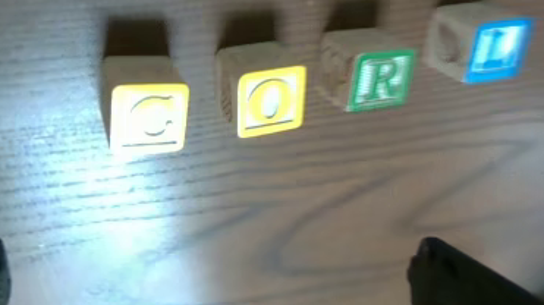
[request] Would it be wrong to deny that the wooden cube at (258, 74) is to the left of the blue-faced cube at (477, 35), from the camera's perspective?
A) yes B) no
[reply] A
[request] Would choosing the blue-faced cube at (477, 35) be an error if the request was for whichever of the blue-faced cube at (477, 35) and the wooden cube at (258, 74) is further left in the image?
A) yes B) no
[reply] A
